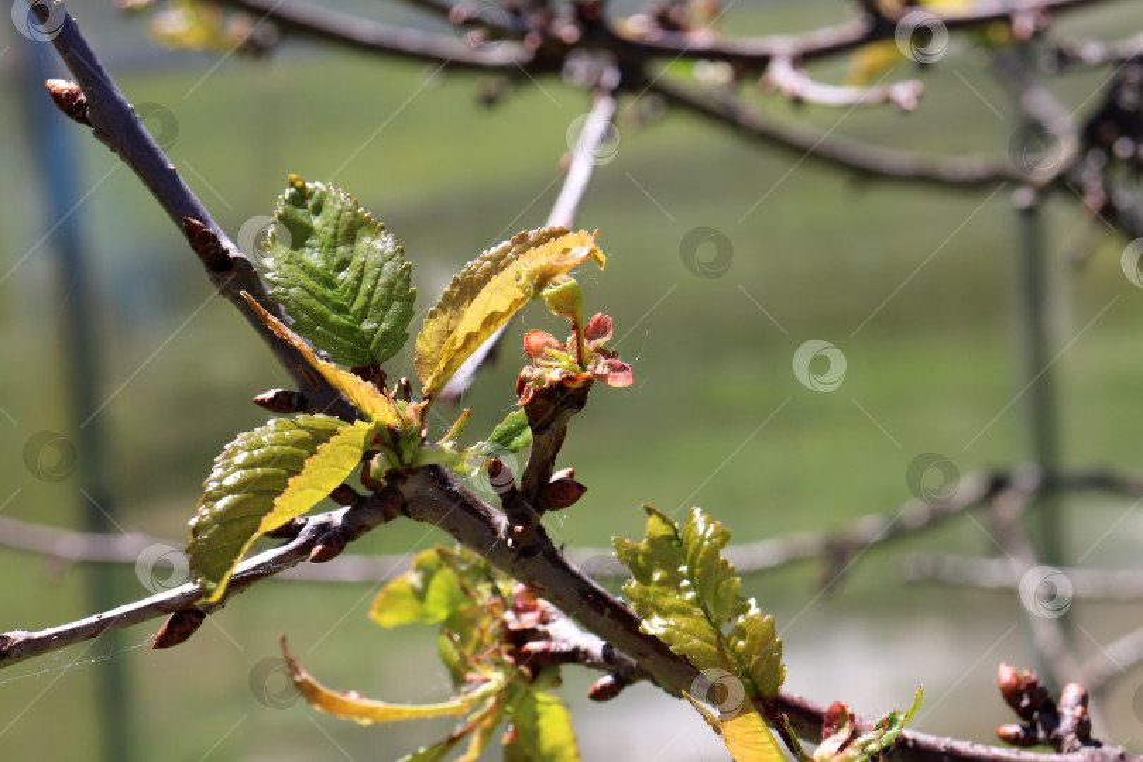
sensor-to-small green leaflet at [378, 709] distance	242 mm
the small green leaflet at [378, 709]–pixel [291, 233] distance	76 mm
pixel [528, 534] depth from viewpoint	219 mm
sensor-to-pixel [457, 316] distance	225 mm
